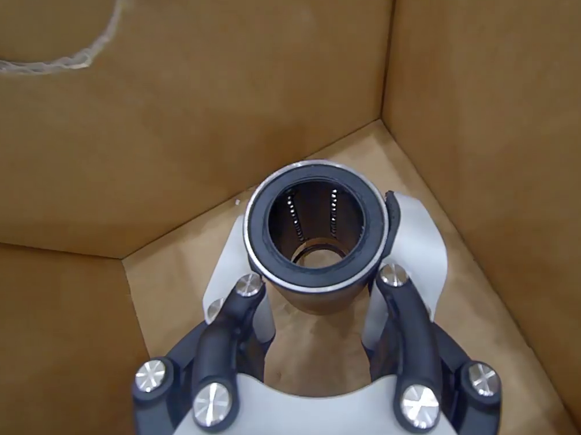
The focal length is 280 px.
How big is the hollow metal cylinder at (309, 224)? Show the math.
Real size ≈ 5.0 cm
Endpoints: (261, 183), (371, 277)
Apparent size = √((371 - 261)² + (277 - 183)²) = 145 px
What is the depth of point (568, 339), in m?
0.111
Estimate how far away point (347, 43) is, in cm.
11.9
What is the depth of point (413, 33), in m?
0.109
